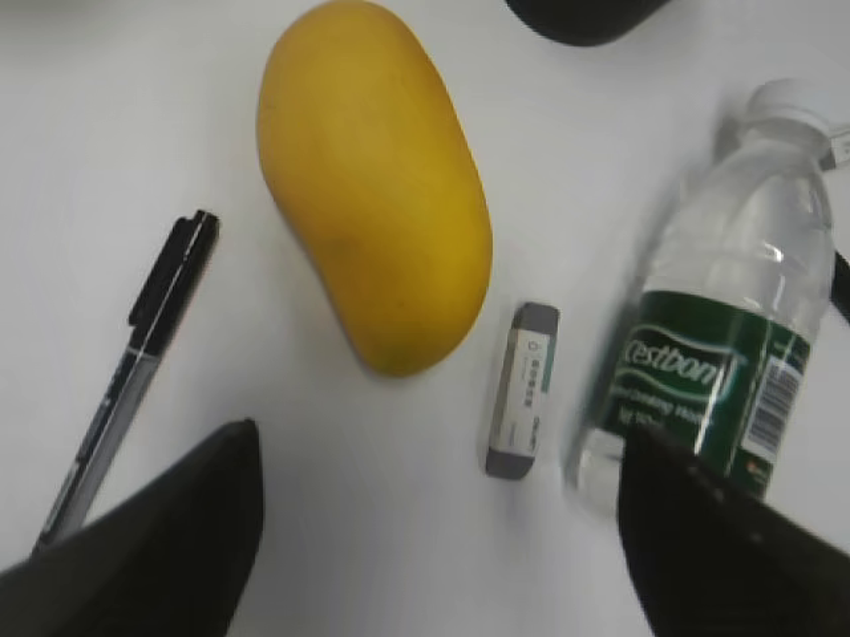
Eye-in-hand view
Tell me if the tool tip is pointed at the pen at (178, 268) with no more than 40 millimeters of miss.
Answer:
Nope
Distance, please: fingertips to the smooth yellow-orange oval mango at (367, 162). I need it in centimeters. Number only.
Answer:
9.8
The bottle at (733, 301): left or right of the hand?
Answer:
right
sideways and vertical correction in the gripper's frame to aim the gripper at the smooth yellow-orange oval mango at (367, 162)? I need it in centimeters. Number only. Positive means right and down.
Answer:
(-1.9, -4.1)
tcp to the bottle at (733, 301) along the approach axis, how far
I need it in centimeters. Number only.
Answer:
9.8
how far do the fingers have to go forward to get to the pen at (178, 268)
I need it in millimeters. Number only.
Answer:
99
